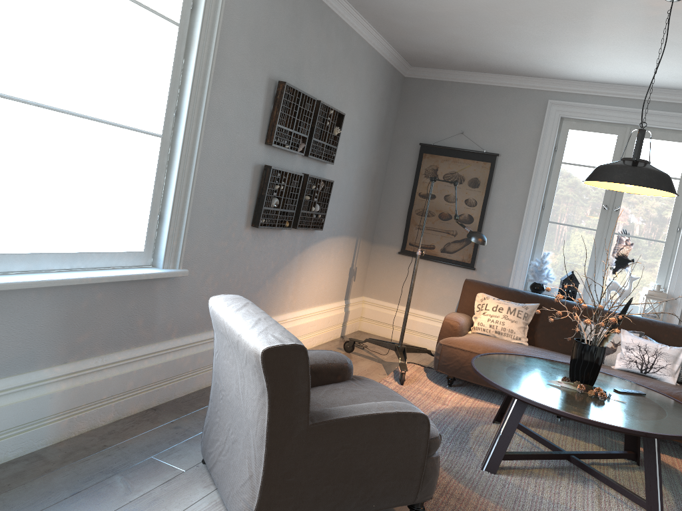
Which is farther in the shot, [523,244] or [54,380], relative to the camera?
[523,244]

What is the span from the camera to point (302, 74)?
4.09m

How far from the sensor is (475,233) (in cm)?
427

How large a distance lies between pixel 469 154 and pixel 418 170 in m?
0.52

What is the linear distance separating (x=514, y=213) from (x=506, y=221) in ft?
0.36

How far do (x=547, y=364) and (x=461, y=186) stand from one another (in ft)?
7.57

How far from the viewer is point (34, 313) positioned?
8.08 feet

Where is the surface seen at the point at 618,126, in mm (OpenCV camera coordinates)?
(2485, -1120, 5292)

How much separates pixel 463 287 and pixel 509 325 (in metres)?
0.58

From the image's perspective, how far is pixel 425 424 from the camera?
2.34 m

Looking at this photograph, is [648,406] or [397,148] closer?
[648,406]

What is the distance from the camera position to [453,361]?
14.8 ft

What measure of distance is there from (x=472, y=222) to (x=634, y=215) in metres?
1.42

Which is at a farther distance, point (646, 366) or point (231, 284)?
point (646, 366)

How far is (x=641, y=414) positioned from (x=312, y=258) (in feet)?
8.70

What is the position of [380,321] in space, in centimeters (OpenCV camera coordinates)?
(41, 72, 609)

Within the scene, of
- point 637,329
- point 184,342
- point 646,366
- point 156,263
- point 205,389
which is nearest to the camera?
point 156,263

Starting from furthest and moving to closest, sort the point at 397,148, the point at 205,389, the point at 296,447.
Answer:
the point at 397,148 > the point at 205,389 > the point at 296,447

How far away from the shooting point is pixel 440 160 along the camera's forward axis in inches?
229

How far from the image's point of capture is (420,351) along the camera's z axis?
16.5 ft

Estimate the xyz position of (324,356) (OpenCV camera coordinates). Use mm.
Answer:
(-83, 513, 2877)

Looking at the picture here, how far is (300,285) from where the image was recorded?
4.75 metres

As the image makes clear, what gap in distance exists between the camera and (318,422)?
214 cm
